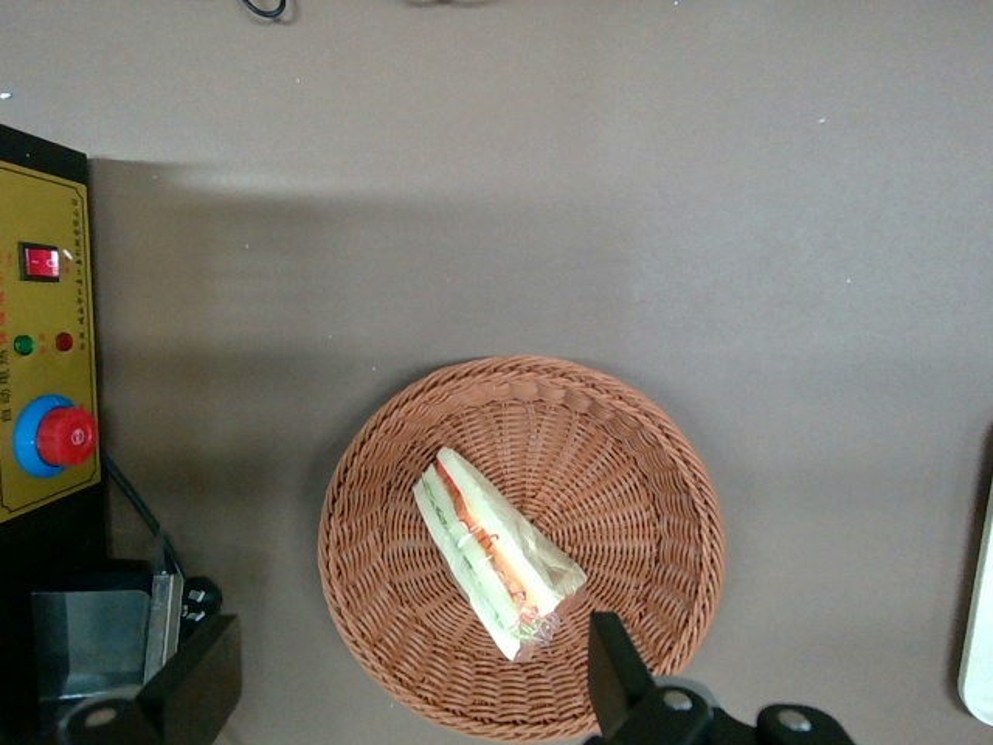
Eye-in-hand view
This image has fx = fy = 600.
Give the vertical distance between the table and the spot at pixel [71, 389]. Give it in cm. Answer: Roughly 4.5 centimeters.
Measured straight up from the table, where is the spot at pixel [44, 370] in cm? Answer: Roughly 7.0 centimeters.
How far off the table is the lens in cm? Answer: Roughly 47.2 centimeters.
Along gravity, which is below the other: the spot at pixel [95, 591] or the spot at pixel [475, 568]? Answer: The spot at pixel [95, 591].
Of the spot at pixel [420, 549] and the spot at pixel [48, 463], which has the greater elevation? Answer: The spot at pixel [48, 463].
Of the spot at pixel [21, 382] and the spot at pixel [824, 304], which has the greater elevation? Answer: The spot at pixel [21, 382].
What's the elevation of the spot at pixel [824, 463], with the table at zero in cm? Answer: Roughly 0.0 centimeters.
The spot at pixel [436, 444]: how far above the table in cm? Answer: Roughly 1.5 centimeters.
